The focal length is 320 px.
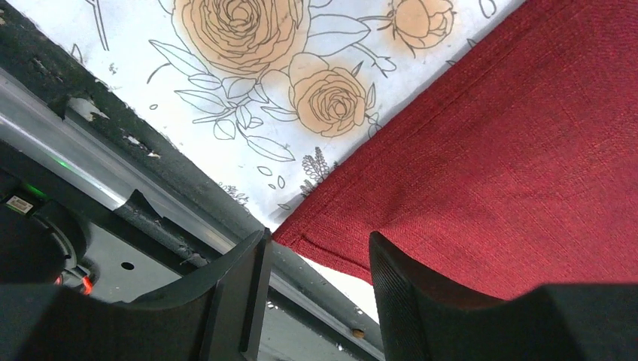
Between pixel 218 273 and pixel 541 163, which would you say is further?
pixel 541 163

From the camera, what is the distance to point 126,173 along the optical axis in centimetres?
14.8

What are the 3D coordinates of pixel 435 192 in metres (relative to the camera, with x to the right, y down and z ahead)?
(0.050, 0.004, 0.141)

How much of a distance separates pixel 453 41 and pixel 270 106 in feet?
0.211

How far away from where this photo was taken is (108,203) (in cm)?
14.8

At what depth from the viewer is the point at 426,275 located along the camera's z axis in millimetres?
84

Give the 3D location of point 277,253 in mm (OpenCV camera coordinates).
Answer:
(-23, 37, 173)

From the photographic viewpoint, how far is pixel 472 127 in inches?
4.78

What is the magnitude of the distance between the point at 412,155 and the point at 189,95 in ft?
0.284

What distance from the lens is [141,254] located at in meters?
0.167

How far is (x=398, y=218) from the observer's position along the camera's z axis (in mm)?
150

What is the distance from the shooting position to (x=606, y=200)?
0.482 feet

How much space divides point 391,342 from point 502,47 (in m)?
0.101

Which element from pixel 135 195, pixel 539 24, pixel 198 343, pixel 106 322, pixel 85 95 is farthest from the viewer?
pixel 135 195

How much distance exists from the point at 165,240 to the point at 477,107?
0.508 feet

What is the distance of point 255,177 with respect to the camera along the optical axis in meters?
0.136

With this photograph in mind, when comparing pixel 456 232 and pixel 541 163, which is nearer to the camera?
pixel 541 163
